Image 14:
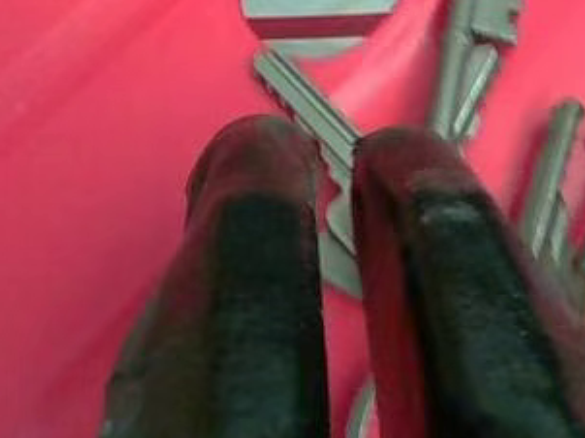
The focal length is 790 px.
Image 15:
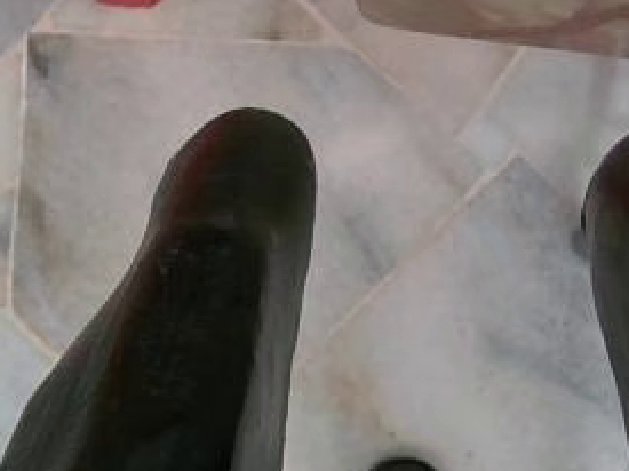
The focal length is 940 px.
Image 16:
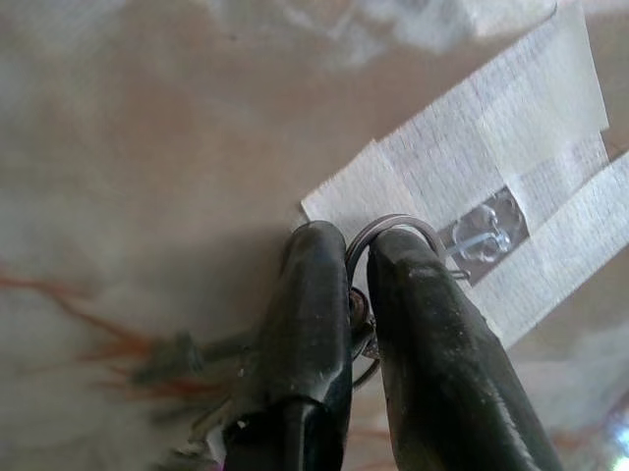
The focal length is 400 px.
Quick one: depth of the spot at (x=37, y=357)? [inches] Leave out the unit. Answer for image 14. 5.0
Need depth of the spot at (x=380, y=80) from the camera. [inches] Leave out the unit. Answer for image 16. 4.3
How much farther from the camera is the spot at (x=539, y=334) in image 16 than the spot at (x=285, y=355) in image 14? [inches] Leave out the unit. 4.3
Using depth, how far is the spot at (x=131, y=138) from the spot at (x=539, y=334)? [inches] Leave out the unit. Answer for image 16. 6.8
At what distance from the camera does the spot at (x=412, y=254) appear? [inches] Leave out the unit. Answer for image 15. 26.8
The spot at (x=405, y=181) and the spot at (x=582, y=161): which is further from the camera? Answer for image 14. spot at (x=582, y=161)
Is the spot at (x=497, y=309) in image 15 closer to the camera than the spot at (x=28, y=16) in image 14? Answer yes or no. No.
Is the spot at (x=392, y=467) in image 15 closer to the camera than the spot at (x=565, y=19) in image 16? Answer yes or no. No.
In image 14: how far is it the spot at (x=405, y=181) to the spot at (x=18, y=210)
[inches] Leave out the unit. 3.1
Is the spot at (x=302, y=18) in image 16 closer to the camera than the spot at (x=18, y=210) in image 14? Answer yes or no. Yes.
